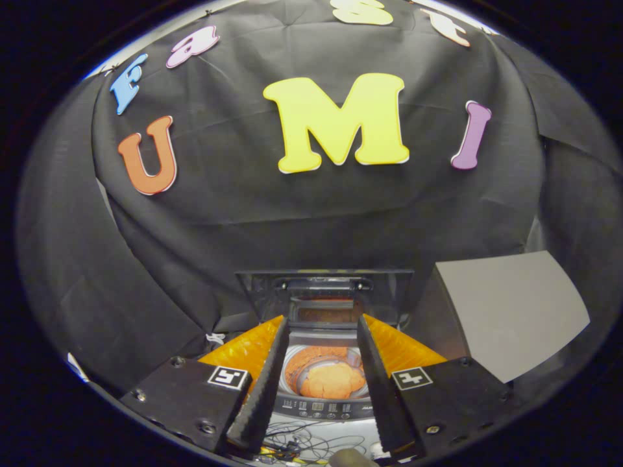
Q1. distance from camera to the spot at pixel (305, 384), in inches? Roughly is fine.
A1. about 24 inches

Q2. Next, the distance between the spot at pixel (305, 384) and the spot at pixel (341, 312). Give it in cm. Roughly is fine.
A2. about 51 centimeters

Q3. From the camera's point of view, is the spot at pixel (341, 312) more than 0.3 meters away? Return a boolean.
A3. true

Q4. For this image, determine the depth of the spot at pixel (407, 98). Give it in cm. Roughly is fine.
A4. about 40 centimeters

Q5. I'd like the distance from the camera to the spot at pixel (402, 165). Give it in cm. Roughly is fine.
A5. about 53 centimeters

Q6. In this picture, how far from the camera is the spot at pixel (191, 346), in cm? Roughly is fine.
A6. about 93 centimeters

